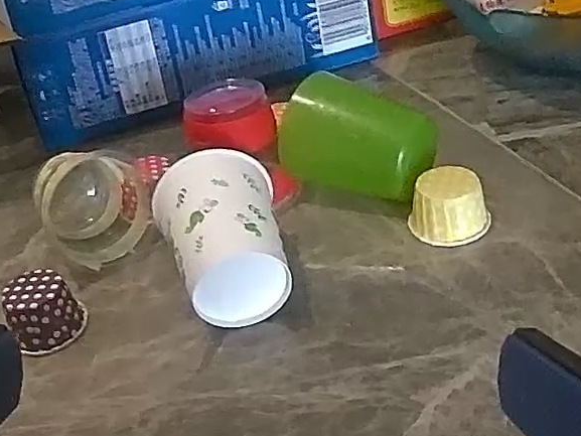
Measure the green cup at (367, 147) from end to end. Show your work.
Real size ~ 9.0 cm
Edges: (283, 113), (423, 171)
Apparent size = sqrt((423 - 283)**2 + (171 - 113)**2) = 152 px
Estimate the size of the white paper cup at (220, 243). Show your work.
Real size ~ 9.6 cm
Edges: (201, 151), (239, 326)
Apparent size = sqrt((239 - 201)**2 + (326 - 151)**2) = 179 px
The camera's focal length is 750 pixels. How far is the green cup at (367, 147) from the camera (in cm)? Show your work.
Depth = focal length * real size / apparent size = 750 * 9.0 / 152 = 44.4 cm
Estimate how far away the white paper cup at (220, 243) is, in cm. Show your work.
Depth = focal length * real size / apparent size = 750 * 9.6 / 179 = 40.2 cm
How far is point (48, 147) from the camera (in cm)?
60.1
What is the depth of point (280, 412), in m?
0.325
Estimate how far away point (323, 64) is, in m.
0.641
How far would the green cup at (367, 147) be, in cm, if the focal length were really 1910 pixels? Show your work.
Depth = focal length * real size / apparent size = 1910 * 9.0 / 152 = 113.1 cm
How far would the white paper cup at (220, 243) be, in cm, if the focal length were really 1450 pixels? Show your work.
Depth = focal length * real size / apparent size = 1450 * 9.6 / 179 = 77.8 cm
